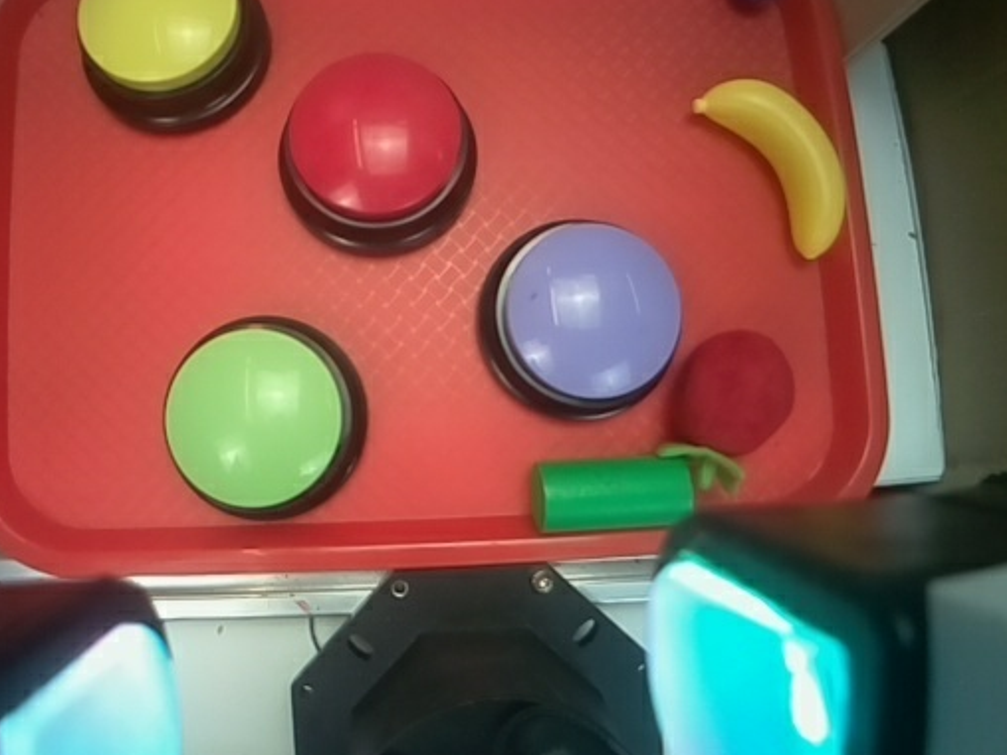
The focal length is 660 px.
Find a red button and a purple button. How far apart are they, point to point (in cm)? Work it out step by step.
Red button: pixel (379, 139), depth: about 30.5 cm
Purple button: pixel (591, 314), depth: about 30.2 cm
Difference across the image: about 12.8 cm
Depth difference = 30.5 - 30.2 = 0.3 cm
Straight-line distance = sqrt(difference across the image^2 + depth difference^2) = sqrt(12.8^2 + 0.3^2) = 12.8 cm
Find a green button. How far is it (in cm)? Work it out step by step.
Pixel: (256, 419)
Opposite edges: (181, 366), (326, 470)
Span in the image = sqrt((326 - 181)^2 + (470 - 366)^2) = 178 px
Physical span: about 7.9 cm
Depth = focal length * physical span / span in the image = 660 * 7.9 / 178 = 29.3 cm
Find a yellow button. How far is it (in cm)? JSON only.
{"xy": [159, 16], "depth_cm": 31.1}
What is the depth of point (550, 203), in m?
0.344
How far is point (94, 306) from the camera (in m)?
0.337
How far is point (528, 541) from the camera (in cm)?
31.1
